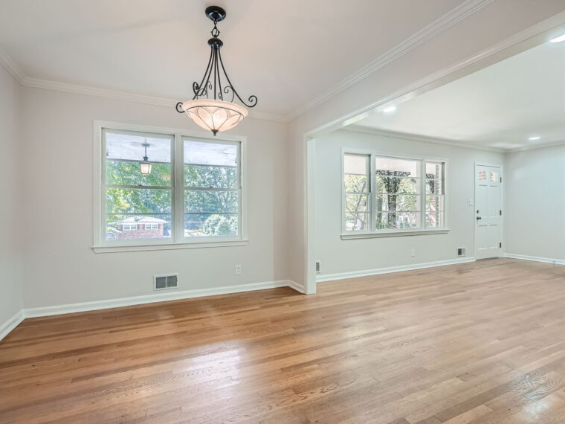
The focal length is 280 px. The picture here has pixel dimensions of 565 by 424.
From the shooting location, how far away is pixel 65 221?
328 centimetres

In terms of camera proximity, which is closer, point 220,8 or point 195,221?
point 220,8

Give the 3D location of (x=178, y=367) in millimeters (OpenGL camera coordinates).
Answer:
(-813, -1213, -2190)

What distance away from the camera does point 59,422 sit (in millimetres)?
1600

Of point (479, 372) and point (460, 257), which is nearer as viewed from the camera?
point (479, 372)

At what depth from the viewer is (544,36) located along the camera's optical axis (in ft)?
5.75

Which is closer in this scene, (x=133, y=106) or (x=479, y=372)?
(x=479, y=372)

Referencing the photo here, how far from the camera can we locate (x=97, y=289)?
3.43 m

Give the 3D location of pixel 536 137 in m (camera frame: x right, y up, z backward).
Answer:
(5.20, 1.53, -5.94)

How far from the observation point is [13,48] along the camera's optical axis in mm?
2534

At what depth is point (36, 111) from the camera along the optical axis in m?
3.15

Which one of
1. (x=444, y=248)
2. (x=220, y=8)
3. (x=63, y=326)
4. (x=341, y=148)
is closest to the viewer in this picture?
(x=220, y=8)

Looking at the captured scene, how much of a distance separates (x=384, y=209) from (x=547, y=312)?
272cm

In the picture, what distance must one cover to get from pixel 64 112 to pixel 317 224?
3.81 meters

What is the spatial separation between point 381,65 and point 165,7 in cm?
198

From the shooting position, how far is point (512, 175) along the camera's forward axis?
715 cm

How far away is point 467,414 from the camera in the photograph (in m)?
1.72

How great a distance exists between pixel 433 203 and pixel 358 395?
527 cm

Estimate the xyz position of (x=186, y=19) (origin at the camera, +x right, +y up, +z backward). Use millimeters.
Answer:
(-746, 1498, -2184)

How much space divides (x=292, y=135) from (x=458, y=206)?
4357 millimetres

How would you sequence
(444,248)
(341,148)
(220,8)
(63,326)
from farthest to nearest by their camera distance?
(444,248)
(341,148)
(63,326)
(220,8)

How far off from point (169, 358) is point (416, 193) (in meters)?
5.42

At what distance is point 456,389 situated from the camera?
6.42ft
